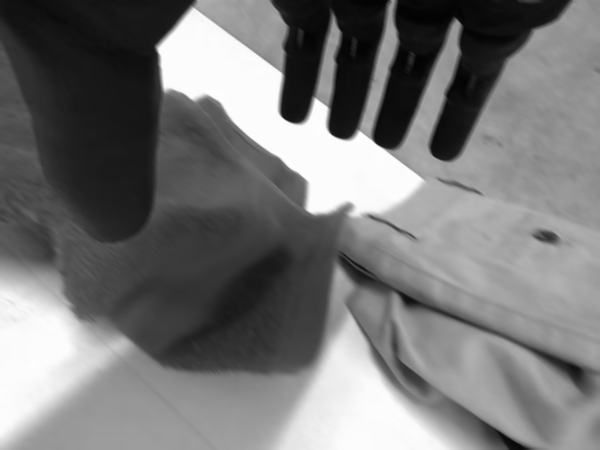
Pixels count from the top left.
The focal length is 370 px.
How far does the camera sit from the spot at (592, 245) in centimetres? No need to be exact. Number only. 25
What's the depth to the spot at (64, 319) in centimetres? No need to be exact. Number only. 17
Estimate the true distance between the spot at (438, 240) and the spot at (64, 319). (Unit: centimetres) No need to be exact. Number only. 24
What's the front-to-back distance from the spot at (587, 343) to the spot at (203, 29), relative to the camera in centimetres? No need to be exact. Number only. 43
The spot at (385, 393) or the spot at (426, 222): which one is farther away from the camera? spot at (426, 222)
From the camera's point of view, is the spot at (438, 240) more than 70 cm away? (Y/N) N
